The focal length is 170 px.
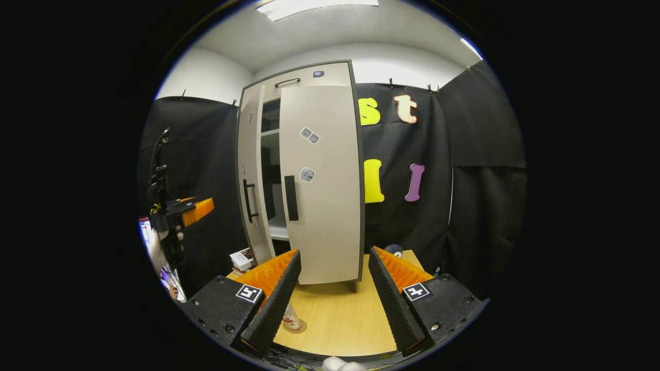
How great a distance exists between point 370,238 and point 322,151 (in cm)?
91.3

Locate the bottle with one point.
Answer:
[292,319]

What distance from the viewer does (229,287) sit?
0.061 metres

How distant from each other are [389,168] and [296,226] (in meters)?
0.784

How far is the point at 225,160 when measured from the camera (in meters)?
1.070

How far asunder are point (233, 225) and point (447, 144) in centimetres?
194.3

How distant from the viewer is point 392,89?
0.962 meters

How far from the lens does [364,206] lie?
51.9 cm

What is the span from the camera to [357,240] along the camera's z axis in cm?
52.8

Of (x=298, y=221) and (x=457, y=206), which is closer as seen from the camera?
(x=298, y=221)

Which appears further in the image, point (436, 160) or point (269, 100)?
point (436, 160)

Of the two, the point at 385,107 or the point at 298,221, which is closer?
the point at 298,221

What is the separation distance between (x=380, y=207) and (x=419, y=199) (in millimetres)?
340

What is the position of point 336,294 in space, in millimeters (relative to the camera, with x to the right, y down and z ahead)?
(28, 575, 621)

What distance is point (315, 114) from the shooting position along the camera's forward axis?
453mm

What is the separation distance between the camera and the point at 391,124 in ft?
3.267

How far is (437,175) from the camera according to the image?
42.78 inches

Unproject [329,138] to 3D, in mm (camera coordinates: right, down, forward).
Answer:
(-4, -177, 472)
